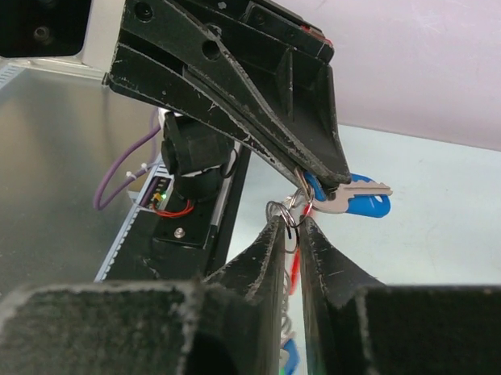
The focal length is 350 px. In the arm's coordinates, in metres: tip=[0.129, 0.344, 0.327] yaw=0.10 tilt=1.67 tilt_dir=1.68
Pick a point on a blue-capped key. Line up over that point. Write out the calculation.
Blue-capped key: pixel (360, 197)
Going straight down, the gripper lands: below the picture
Error right in the picture ≈ 0.029 m
Error up in the picture ≈ 0.010 m
Picture right, in the arm's axes = (cos(yaw), sin(yaw)) = (cos(0.10), sin(0.10)) = (0.995, 0.100)
Picture up, in the arm's axes = (-sin(yaw), cos(yaw)) = (-0.100, 0.995)
Move = error right × picture right + error up × picture up = 0.029 × (0.995, 0.100) + 0.010 × (-0.100, 0.995) = (0.028, 0.013) m
New position = tip + move = (0.129, 0.344) + (0.028, 0.013) = (0.157, 0.357) m
Length of the move = √(0.028² + 0.013²) = 0.031 m
Lined up to begin with (within 0.02 m)? 0.031 ≥ 0.02, so no
